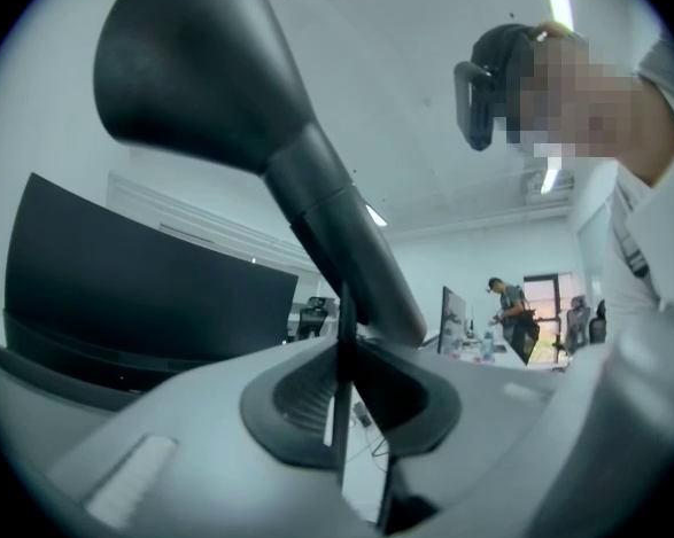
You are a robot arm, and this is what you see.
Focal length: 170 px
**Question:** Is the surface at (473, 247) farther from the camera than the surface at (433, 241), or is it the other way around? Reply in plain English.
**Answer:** For the surface at (473, 247) versus the surface at (433, 241), the deeper object is the surface at (433, 241).

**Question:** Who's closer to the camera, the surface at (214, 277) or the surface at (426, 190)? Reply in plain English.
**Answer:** Between the surface at (214, 277) and the surface at (426, 190), the one more in the foreground is the surface at (214, 277).

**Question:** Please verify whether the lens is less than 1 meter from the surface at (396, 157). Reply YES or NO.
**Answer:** NO.

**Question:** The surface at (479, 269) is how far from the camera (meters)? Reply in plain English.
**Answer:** The camera sees the surface at (479, 269) at a depth of 2.99 meters.

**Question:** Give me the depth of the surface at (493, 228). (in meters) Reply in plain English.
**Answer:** The distance between the camera and the surface at (493, 228) comes out to 2.90 meters.

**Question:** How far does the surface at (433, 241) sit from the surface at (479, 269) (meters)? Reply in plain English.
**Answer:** A string stretched from the surface at (479, 269) to the surface at (433, 241) would measure 1.24 meters.

